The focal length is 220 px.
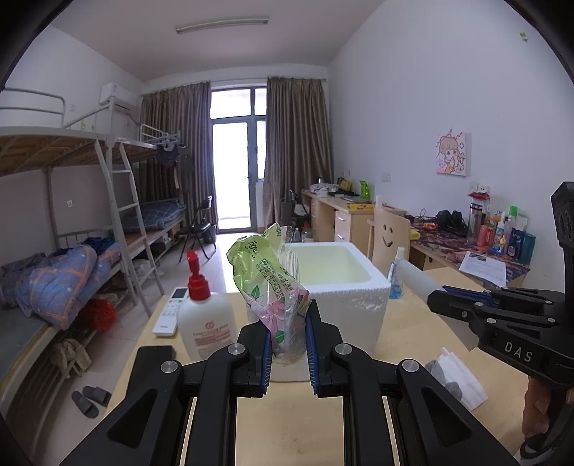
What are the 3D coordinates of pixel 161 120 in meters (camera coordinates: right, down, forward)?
(-2.160, -2.204, 2.835)

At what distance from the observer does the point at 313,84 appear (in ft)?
9.950

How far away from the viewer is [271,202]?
11.692ft

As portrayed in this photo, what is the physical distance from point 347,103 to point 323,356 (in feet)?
10.986

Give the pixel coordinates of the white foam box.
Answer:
[344,283]

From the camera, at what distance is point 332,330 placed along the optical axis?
0.093m

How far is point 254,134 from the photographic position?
3358 mm

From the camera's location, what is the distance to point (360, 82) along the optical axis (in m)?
2.080

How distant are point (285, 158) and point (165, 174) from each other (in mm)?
2043

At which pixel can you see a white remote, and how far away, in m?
(170,315), 0.405 m

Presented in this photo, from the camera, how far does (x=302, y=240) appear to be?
2842 mm

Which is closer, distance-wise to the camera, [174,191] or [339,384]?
[339,384]

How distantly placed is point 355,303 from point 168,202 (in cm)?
358.0

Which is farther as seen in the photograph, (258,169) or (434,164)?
(258,169)

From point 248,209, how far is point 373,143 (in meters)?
2.376

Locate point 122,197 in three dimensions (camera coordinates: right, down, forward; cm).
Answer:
(-260.0, -81.6, 267.1)

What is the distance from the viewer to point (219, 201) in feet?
11.943

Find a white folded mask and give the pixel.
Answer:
(462, 381)

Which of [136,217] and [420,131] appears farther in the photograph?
[136,217]

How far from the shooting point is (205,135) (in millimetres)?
3084
